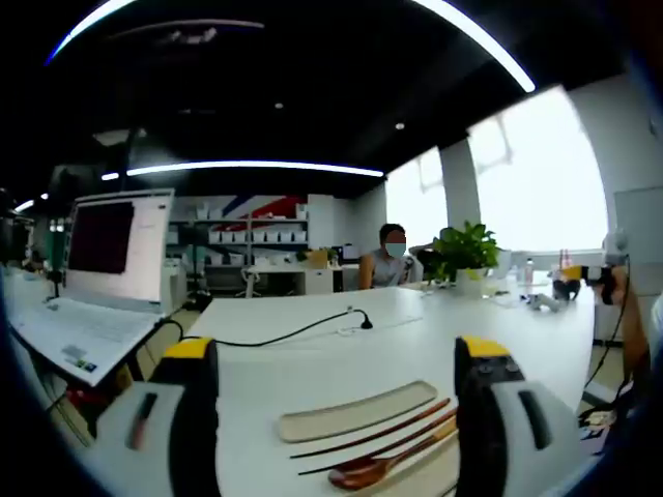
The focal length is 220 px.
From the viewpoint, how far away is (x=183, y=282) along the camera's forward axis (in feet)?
10.224

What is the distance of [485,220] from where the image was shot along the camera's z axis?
2296 mm

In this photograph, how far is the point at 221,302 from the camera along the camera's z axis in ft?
2.977

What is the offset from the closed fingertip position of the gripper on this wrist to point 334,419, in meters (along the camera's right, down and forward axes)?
(-0.002, 0.189, 0.103)

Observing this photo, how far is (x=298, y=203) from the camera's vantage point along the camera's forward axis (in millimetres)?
5233

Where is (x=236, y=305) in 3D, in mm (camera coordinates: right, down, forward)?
(-454, 270, 873)

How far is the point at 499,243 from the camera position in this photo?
6.879 ft

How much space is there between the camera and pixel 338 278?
10.253 feet

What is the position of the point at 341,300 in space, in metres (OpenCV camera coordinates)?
(0.017, 0.265, 1.027)

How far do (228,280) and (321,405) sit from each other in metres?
4.734

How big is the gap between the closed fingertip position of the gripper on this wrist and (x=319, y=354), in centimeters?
38.1

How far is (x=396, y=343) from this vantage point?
1.620 feet

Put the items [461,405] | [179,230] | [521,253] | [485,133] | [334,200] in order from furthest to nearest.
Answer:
[334,200] → [179,230] → [485,133] → [521,253] → [461,405]

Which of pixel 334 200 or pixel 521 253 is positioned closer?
pixel 521 253

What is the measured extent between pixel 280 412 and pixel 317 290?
272.1 centimetres

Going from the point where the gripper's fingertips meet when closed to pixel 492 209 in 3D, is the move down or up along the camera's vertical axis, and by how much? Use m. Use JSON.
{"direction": "up", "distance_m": 0.505}

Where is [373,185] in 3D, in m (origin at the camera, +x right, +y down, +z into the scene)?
(0.822, -1.384, 4.819)

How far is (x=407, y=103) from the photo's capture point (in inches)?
85.06

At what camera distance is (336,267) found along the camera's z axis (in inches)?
121.32

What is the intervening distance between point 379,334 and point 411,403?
1.023 ft

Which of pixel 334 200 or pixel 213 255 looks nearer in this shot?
pixel 213 255

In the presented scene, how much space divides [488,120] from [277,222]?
4.636 m

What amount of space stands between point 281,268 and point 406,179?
8.985ft

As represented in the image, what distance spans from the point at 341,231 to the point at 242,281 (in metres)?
2.662

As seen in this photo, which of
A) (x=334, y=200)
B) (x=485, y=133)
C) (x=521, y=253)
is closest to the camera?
(x=521, y=253)

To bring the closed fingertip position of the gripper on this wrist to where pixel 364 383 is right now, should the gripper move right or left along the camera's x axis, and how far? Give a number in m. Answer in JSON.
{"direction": "right", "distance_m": 0.049}

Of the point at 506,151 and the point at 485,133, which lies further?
the point at 485,133
